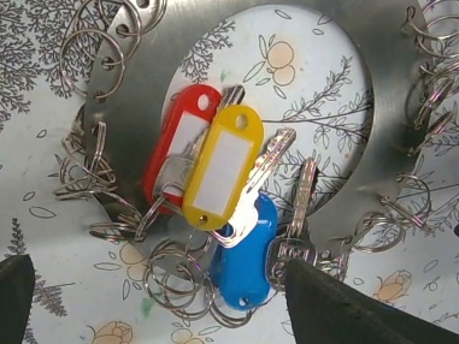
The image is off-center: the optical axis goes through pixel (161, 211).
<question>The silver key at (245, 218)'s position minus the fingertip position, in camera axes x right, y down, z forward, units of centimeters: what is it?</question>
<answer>(3.4, -1.5, 3.6)</answer>
